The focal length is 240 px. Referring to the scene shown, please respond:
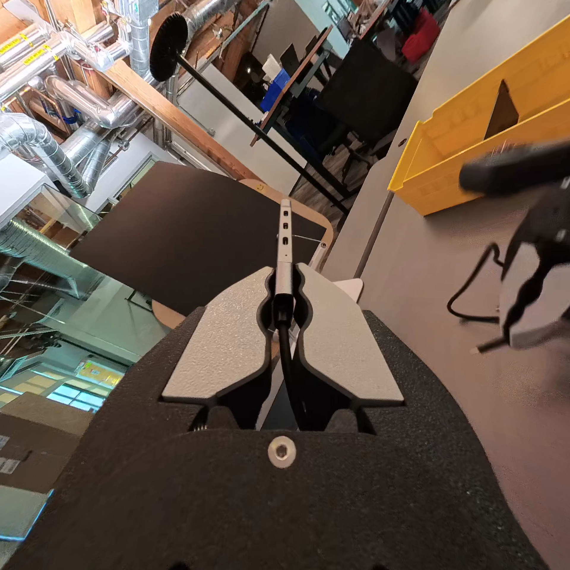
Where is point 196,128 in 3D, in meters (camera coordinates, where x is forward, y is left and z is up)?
(2.764, 1.017, 1.807)

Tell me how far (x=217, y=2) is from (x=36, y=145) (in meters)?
3.317

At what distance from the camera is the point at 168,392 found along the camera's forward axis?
2.53 inches

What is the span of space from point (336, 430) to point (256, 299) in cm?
5.8

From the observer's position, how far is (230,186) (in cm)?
49.8

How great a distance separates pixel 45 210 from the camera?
2851 millimetres

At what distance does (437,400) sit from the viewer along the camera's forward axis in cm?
6.4

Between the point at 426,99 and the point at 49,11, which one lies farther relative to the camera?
the point at 49,11

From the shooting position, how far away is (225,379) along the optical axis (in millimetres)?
68

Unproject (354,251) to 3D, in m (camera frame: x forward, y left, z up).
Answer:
(0.638, -0.185, 0.088)

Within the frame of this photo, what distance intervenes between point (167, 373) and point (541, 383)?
1.096ft

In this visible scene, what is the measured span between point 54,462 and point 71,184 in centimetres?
273.9

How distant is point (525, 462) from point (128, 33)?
356.5 cm

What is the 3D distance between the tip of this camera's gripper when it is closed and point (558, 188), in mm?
235

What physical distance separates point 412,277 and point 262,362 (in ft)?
1.426

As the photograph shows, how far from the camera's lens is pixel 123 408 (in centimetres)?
6.0

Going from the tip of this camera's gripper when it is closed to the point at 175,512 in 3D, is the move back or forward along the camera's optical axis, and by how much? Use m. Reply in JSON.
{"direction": "back", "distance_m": 0.103}

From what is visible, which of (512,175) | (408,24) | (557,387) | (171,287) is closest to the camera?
(512,175)

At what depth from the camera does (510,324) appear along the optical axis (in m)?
0.224

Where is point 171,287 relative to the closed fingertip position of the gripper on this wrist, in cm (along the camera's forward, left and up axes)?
(27.6, 19.8, -1.4)

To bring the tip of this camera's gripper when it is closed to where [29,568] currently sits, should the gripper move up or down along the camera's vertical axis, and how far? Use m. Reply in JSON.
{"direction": "down", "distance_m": 0.053}

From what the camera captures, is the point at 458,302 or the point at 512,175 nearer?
the point at 512,175

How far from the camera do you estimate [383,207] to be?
649 mm

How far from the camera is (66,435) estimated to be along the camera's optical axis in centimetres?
219.3

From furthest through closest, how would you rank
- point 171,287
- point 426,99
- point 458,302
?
point 426,99 > point 171,287 > point 458,302

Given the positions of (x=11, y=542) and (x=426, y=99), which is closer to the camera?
(x=426, y=99)

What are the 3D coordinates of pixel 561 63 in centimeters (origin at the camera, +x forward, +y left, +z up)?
(36.9, -42.6, 34.1)
